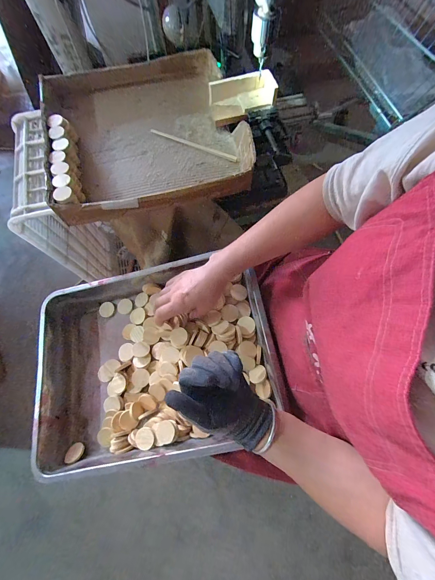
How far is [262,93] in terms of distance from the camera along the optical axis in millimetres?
600

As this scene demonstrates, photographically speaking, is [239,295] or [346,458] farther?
[239,295]

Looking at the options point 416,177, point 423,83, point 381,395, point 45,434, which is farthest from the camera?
point 423,83

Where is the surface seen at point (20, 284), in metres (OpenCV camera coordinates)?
(-0.862, -0.026, 1.119)

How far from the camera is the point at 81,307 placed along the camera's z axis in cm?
57.2

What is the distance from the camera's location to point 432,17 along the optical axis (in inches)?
26.71

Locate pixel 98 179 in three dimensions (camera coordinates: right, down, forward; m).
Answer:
(-0.266, -0.247, 0.570)

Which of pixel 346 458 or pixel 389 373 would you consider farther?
pixel 346 458

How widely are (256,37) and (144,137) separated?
0.299 metres

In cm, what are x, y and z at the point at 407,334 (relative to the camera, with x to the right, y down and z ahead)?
(15.0, 3.5, 20.2)

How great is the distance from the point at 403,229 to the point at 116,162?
59.2cm

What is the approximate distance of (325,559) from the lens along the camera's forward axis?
892 millimetres

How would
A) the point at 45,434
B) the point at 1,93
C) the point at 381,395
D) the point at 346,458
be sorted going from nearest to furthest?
1. the point at 381,395
2. the point at 346,458
3. the point at 45,434
4. the point at 1,93

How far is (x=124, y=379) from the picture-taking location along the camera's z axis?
0.501m

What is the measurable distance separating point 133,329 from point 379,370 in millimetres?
456

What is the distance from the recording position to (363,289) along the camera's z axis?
25.0 cm

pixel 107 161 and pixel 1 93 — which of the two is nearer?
pixel 107 161

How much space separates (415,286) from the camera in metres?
0.208

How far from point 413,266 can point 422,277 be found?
0.013 meters

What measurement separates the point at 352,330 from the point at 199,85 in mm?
723

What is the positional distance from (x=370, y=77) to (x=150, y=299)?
39.48 inches

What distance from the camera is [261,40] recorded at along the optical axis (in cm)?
48.9

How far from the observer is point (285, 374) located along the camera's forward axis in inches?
16.72
